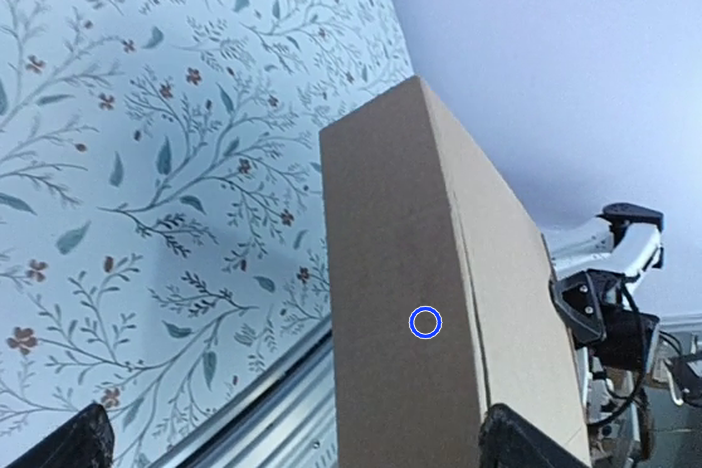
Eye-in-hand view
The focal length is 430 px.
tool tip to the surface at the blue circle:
7.0 cm.
